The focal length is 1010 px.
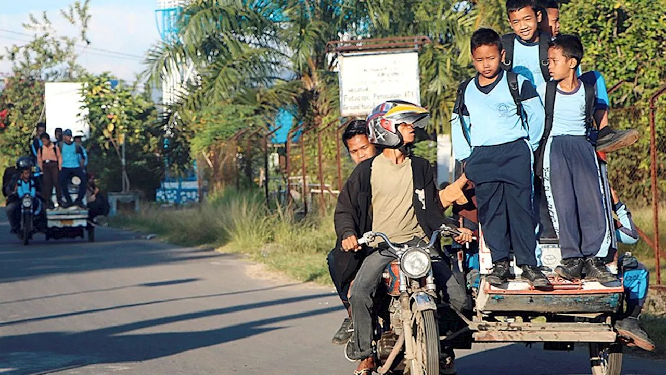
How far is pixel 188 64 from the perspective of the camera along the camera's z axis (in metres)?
24.0

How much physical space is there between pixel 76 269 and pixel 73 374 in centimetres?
798

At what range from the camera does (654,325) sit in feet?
28.1

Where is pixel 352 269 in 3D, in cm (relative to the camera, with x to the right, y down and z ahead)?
(12, 52, 637)

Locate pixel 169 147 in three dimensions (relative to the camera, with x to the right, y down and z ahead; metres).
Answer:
(-5.16, -1.27, 31.67)

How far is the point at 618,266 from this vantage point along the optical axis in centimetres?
608

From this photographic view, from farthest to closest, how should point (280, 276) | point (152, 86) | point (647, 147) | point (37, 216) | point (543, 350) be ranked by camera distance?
point (152, 86)
point (37, 216)
point (647, 147)
point (280, 276)
point (543, 350)

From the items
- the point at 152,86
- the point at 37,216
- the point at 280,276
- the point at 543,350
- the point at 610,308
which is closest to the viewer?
the point at 610,308

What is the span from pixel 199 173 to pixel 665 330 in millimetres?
19606

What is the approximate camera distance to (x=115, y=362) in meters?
8.16

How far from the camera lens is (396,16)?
919 inches

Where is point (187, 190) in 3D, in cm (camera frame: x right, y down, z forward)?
(-486, 10, 3362)

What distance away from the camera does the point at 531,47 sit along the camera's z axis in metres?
7.00

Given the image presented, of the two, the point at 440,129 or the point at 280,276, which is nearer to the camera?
the point at 280,276

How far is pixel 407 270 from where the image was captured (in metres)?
5.75

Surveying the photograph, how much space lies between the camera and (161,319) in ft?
34.5

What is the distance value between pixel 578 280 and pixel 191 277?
903 cm

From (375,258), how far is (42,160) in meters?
15.4

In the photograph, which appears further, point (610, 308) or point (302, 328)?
point (302, 328)

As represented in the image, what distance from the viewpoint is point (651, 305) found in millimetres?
9820

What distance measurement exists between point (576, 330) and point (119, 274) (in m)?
9.95

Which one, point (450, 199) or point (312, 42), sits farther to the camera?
point (312, 42)

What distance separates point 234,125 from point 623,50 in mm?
12113
